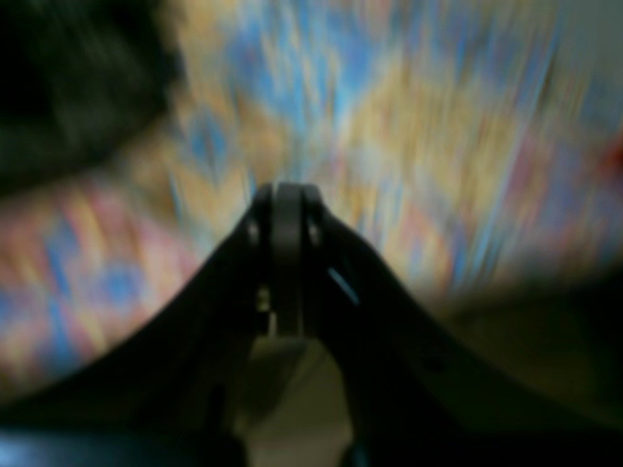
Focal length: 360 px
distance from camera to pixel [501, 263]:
0.182 meters
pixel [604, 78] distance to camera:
0.256 meters
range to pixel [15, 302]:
0.129 meters
